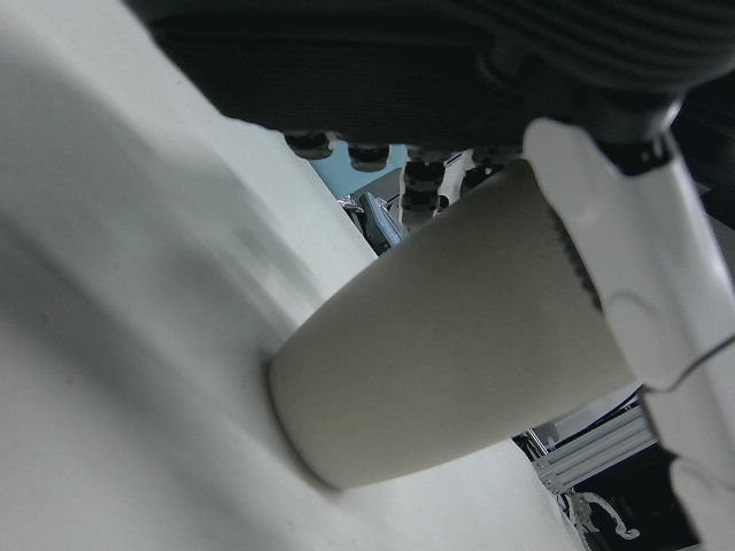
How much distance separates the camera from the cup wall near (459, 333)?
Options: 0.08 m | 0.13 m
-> 0.13 m
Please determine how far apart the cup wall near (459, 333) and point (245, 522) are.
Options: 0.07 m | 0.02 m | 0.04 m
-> 0.07 m
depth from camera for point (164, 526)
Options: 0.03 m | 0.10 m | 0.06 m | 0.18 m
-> 0.10 m
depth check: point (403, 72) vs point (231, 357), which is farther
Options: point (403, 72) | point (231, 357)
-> point (231, 357)
